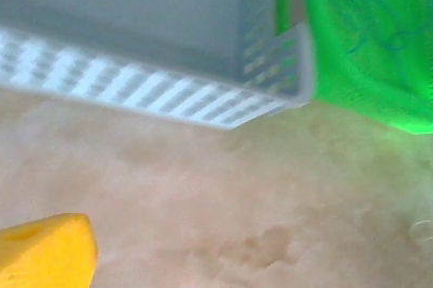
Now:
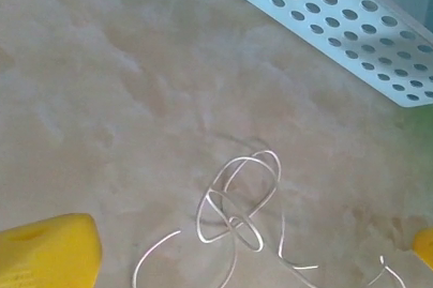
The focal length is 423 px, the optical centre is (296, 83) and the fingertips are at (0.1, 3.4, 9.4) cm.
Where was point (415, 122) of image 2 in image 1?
[249, 138]
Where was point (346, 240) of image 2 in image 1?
[196, 283]
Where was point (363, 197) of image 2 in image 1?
[206, 233]
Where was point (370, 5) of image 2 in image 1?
[120, 61]
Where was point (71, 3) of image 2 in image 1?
out of view
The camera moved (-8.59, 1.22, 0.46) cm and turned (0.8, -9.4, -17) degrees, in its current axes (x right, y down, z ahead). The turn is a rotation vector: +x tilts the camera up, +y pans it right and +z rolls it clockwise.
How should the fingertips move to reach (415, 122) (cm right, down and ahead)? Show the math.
Match in image 1: (249, 138)
Lens distortion: small
Without the rotation = (249, 138) rotated by (-0.8, 9.4, 17) degrees = (303, 138)
Parallax in x = 303 − 415 = -112 px
Pixels from centre = 303 − 296 = 7 px
Depth = (focal length × move right − pixels from centre × move ahead) ÷ parallax = (423 × (-8.59) − 7 × 0.46) ÷ (-112) = (-3633.57 − 3.22) ÷ (-112) = -3636.79 ÷ (-112) = 32.5 cm
Right of the camera = (x − centre x) × depth ÷ focal length = (415 − 296) × 32.5 ÷ 423 = 9.1 cm
Down from the camera = (y − centre y) × depth ÷ focal length = (122 − 83) × 32.5 ÷ 423 = 3.0 cm
Offset = (right, down, depth) − fingertips = (9.1, 3.0, 32.5) − (0.1, 3.4, 9.4) = (9.0, -0.4, 23.1) cm
Between the fingers? no
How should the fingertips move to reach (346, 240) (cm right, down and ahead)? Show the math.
Match in image 1: (196, 283)
Lens distortion: small
Without the rotation = (196, 283) rotated by (-0.8, 9.4, 17) degrees = (213, 256)
Parallax in x = 213 − 346 = -133 px
Pixels from centre = 213 − 296 = -83 px
Depth = (focal length × move right − pixels from centre × move ahead) ÷ parallax = (423 × (-8.59) − (-83) × 0.46) ÷ (-133) = (-3633.57 − (-38.18)) ÷ (-133) = -3595.39 ÷ (-133) = 27.0 cm
Right of the camera = (x − centre x) × depth ÷ focal length = (346 − 296) × 27.0 ÷ 423 = 3.2 cm
Down from the camera = (y − centre y) × depth ÷ focal length = (240 − 83) × 27.0 ÷ 423 = 10.0 cm
Offset = (right, down, depth) − fingertips = (3.2, 10.0, 27.0) − (0.1, 3.4, 9.4) = (3.1, 6.6, 17.6) cm
Between the fingers? no
